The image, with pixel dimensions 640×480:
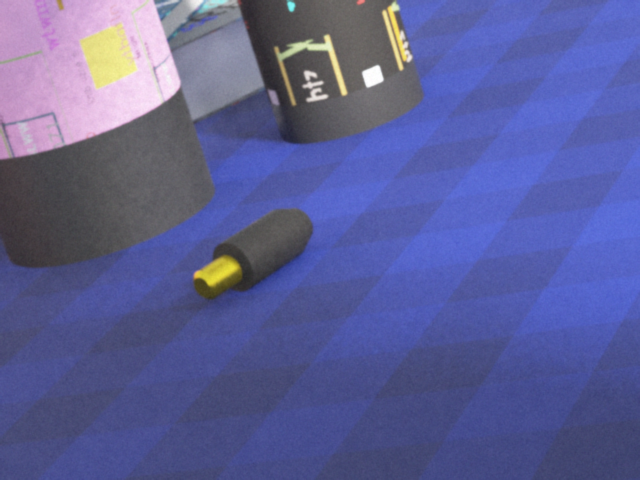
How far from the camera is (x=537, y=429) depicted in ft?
1.70

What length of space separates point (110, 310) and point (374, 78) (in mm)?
154

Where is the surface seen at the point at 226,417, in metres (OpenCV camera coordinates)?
(-0.024, 0.046, 0.583)

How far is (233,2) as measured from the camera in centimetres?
93.1

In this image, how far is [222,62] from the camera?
89.8cm

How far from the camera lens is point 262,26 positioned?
0.80 m

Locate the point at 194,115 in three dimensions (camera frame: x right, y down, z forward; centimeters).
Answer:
(-4.9, -4.9, 89.2)

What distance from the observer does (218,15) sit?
915 millimetres

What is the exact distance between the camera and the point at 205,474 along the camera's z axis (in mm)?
552

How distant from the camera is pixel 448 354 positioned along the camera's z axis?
0.58m

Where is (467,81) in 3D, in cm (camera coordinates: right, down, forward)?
(5.4, -5.8, 82.5)

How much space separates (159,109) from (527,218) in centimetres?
15.5

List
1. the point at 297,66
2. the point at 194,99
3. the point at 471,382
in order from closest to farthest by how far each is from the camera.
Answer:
the point at 471,382
the point at 297,66
the point at 194,99

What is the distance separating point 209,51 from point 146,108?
0.14 metres

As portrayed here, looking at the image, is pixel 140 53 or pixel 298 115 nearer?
pixel 140 53

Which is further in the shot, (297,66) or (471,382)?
(297,66)

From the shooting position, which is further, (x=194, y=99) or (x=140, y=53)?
(x=194, y=99)

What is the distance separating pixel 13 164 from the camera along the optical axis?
0.75 metres

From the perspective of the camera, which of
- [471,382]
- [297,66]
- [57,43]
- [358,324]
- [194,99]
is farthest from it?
[194,99]

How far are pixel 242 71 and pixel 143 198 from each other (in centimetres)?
16.1

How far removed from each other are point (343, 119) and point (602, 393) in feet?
0.96

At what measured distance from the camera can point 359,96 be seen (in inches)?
31.49
